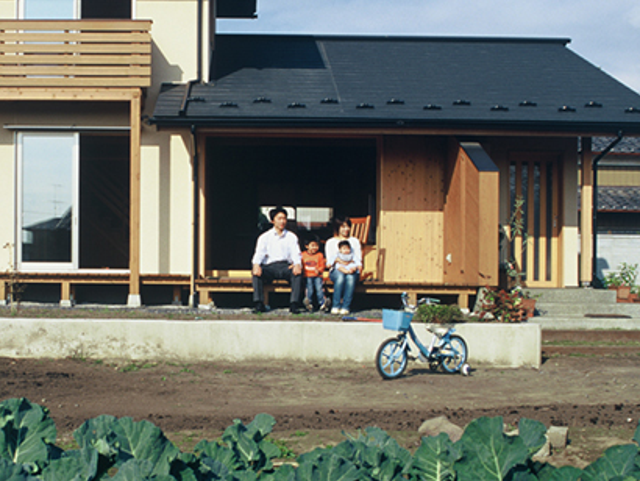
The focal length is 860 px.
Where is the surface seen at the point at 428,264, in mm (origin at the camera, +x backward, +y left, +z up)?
(-14641, -1791, -422)

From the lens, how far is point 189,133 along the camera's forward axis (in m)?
13.8

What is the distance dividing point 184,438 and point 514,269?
8.29m

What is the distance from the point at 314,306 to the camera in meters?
12.7

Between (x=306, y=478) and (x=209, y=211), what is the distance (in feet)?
45.5

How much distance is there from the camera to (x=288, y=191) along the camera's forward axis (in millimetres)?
18027

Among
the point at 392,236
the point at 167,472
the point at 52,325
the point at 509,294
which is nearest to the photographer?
the point at 167,472

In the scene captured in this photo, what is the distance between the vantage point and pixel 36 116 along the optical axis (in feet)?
45.3

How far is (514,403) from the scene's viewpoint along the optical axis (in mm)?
7709

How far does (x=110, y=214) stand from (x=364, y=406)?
305 inches

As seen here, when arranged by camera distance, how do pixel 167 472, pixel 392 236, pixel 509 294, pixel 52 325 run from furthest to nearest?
pixel 392 236, pixel 509 294, pixel 52 325, pixel 167 472

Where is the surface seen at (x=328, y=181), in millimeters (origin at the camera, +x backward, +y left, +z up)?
(-18036, -146, 1197)

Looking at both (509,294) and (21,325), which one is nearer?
(21,325)

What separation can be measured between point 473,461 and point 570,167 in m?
13.5

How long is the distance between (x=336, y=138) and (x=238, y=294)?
3.03 meters

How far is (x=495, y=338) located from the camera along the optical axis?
9952 mm

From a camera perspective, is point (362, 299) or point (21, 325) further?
point (362, 299)

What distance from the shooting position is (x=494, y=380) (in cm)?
912

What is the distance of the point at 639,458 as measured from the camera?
271 centimetres

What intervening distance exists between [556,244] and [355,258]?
490 cm

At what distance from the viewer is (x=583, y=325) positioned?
12.9m

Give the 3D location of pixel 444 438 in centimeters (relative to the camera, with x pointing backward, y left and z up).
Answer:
(-273, -39, -62)

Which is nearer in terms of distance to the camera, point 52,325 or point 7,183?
point 52,325
